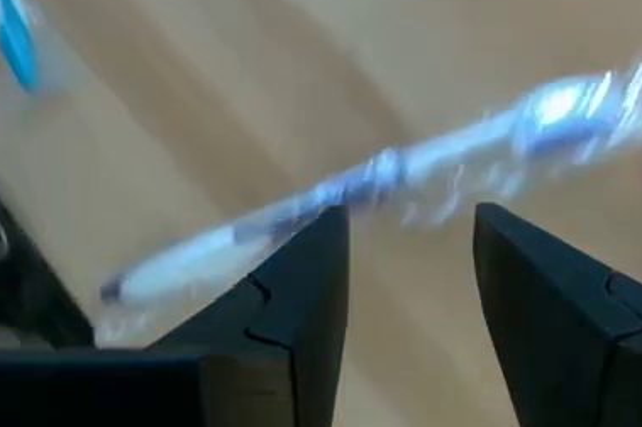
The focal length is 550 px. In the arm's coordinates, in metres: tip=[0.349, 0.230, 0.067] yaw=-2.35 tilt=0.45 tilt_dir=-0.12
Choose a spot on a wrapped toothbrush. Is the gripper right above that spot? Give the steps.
Wrapped toothbrush: pixel (390, 170)
Where the gripper would land: (465, 192)
Offset right in the picture ~ -0.025 m
Offset up in the picture ~ 0.007 m
Picture right, in the arm's axes = (cos(yaw), sin(yaw)) = (cos(-2.35), sin(-2.35)) = (-0.703, -0.711)
Picture up, in the arm's axes = (-sin(yaw), cos(yaw)) = (0.711, -0.703)
Move = offset right * picture right + offset up * picture up = -0.025 * (-0.703, -0.711) + 0.007 * (0.711, -0.703) = (0.023, 0.013) m
Goal = tip + move = (0.349, 0.230) + (0.023, 0.013) = (0.372, 0.243) m
Distance to move = sqrt(0.023**2 + 0.013**2) = 0.026 m
Lined up (within 0.02 m)? 0.026 >= 0.02, so no
